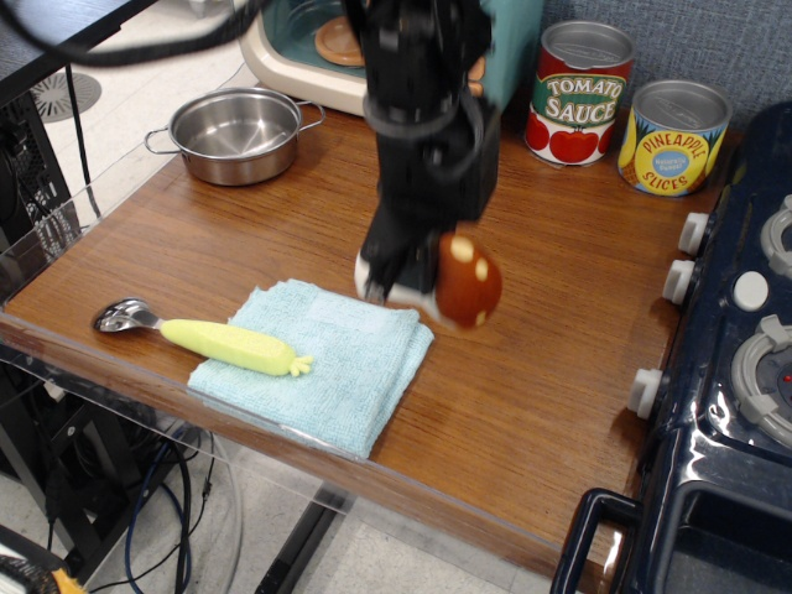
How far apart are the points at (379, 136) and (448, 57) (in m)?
0.051
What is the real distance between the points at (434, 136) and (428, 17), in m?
0.045
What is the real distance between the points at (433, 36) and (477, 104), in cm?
4.0
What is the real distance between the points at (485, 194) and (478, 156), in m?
0.029
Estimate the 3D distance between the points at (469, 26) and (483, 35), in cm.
1.6
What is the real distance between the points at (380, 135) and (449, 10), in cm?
6.5
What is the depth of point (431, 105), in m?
0.297
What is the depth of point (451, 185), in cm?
31.8
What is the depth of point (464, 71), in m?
0.292
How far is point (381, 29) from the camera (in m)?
0.283
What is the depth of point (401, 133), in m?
0.299
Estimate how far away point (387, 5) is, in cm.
29.3
